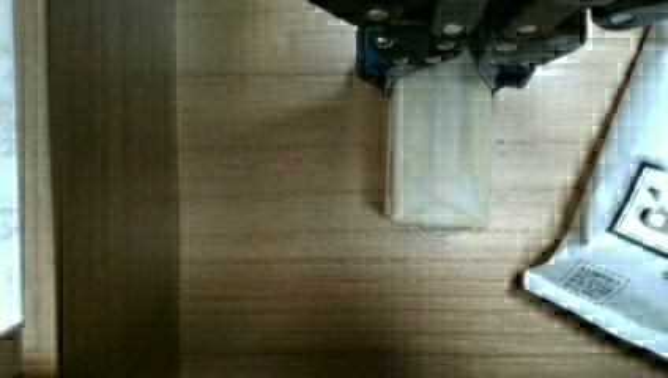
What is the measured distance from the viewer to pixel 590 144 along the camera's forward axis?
189 millimetres

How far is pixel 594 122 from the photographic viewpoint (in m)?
0.189

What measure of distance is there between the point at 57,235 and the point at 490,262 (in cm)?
14.9

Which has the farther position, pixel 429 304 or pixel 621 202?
pixel 429 304

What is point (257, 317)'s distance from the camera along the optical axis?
0.196 m

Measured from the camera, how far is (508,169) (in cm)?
19.1

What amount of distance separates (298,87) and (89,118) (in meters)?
0.082

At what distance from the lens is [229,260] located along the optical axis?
0.196m

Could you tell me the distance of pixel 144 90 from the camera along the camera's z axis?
0.166 metres

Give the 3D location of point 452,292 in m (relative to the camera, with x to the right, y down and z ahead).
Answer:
(0.044, 0.043, 0.194)

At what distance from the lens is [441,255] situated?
0.193 m

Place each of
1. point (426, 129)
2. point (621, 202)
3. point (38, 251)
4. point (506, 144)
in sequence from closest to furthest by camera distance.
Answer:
point (38, 251) < point (426, 129) < point (621, 202) < point (506, 144)

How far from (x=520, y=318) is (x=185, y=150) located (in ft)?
0.490

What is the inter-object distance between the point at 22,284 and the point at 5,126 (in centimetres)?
10.7

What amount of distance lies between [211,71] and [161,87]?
0.022m

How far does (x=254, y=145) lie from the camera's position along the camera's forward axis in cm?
19.4

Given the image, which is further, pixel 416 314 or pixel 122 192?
pixel 416 314

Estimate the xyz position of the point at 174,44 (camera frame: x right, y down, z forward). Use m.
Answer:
(-0.066, -0.055, 0.192)

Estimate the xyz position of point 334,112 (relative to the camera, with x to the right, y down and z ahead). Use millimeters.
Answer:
(-3, -28, 192)

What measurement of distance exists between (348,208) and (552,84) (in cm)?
9.3

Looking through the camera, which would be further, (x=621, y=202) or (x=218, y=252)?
(x=218, y=252)

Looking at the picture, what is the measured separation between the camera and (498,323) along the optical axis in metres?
0.194

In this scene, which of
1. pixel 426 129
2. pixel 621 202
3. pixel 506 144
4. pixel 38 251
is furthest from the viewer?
pixel 506 144
